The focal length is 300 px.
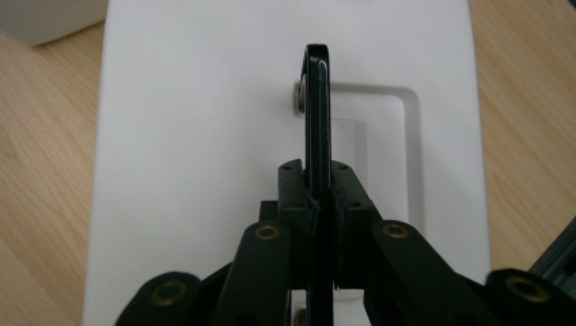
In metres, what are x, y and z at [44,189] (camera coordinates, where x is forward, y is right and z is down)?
(0.212, -0.176, 0.019)

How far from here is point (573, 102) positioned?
0.281 metres

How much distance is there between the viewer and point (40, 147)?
215mm

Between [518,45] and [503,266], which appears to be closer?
[503,266]

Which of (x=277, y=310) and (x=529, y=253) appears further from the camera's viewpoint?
(x=529, y=253)

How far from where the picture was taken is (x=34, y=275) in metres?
0.204

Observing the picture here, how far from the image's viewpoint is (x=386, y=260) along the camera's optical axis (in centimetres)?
6.1

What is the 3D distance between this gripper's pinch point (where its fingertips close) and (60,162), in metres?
0.204

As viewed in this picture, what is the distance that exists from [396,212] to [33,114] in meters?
0.270

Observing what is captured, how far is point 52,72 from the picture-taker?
8.76 inches

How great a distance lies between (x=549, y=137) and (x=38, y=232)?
0.431 meters

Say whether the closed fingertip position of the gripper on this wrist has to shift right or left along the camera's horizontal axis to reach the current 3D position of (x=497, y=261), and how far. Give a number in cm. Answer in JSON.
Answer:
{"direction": "right", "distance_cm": 17.1}

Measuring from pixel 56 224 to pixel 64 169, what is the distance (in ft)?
0.132

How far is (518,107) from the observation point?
0.891 ft

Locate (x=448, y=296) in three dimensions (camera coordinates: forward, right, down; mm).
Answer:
(50, 28, 23)

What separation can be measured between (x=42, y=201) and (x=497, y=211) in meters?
0.363

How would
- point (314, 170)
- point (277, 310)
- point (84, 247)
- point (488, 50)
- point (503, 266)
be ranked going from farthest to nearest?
point (488, 50), point (503, 266), point (84, 247), point (314, 170), point (277, 310)

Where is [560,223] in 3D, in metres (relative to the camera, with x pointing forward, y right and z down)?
(0.262, 0.244, 0.054)

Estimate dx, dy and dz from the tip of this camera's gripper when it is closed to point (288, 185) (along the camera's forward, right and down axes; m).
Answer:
(-0.020, -0.008, 0.001)

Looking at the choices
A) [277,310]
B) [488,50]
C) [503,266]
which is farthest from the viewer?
[488,50]

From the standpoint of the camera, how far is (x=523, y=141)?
0.268m

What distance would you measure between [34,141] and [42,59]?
0.064 meters

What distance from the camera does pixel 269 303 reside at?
50 millimetres

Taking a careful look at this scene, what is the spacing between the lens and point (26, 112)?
8.54 inches

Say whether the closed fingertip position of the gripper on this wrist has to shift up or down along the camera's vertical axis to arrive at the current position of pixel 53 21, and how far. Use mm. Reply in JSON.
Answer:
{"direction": "up", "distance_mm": 105}

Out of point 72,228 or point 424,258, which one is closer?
point 424,258

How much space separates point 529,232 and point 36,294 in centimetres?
39.1
